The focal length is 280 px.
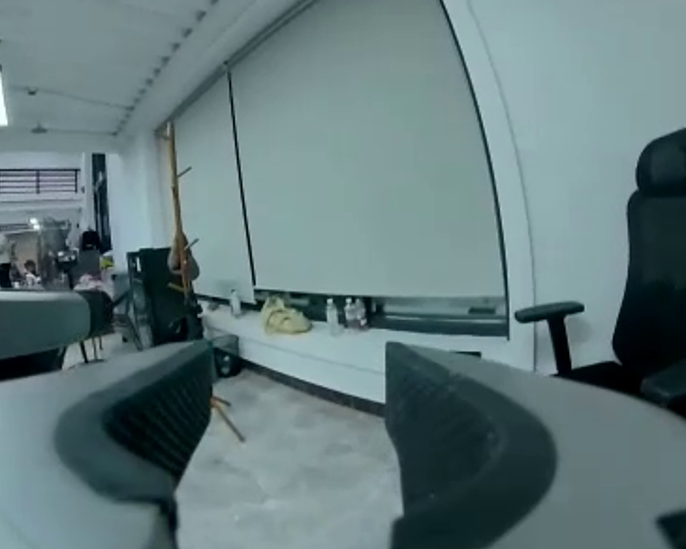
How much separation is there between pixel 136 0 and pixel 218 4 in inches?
25.01

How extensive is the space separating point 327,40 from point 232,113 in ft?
3.383

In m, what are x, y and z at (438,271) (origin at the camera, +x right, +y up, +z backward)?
(0.450, 0.005, -1.346)

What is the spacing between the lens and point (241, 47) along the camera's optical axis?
1.672 metres

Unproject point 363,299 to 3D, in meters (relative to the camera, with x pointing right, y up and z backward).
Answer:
(0.121, -0.149, -1.703)

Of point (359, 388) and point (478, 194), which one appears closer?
point (478, 194)

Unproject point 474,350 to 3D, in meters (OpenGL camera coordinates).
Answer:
(0.589, -0.351, -1.273)

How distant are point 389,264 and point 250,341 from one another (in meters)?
1.164

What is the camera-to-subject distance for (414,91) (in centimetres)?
117.3

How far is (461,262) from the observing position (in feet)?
4.193

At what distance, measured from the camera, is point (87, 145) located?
9.111 feet

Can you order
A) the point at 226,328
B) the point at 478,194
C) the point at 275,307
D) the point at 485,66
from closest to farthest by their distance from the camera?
the point at 485,66 < the point at 478,194 < the point at 275,307 < the point at 226,328

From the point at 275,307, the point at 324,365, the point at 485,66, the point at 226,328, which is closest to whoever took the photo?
the point at 485,66

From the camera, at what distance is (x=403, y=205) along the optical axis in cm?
136.0

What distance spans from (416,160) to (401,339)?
0.911 metres

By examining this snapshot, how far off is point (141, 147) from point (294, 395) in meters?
3.295

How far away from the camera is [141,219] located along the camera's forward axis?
2979 mm

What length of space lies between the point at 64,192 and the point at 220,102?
22.199ft

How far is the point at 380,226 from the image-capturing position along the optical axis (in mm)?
1456

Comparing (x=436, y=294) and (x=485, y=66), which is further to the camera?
(x=436, y=294)

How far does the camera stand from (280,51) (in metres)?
1.514

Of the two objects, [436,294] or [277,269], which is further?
[277,269]

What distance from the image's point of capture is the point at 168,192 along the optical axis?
285.0 centimetres
